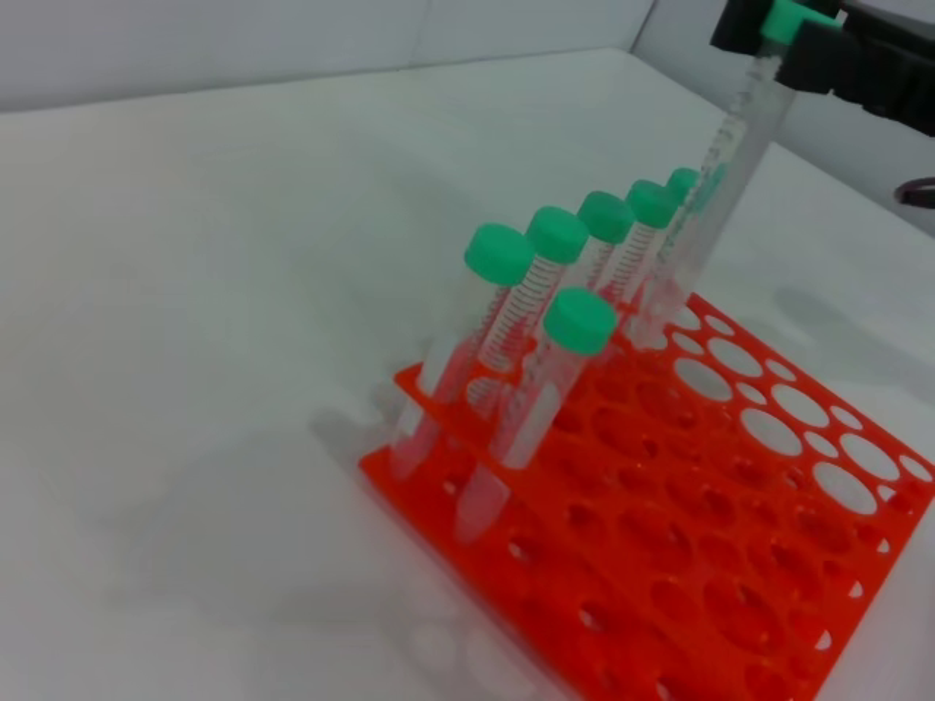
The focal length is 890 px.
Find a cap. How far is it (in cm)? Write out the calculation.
Pixel: (579, 317)
Edges: (549, 306), (610, 336)
Apparent size = sqrt((610 - 549)^2 + (336 - 306)^2) = 68 px
Real size ≈ 2.0 cm
Distance = focal length * real size / apparent size = 890 * 2.0 / 68 = 26.2 cm
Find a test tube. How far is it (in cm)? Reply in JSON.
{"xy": [498, 256], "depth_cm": 27.8}
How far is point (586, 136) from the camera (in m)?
0.725
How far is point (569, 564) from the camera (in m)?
0.336
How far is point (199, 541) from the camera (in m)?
0.296
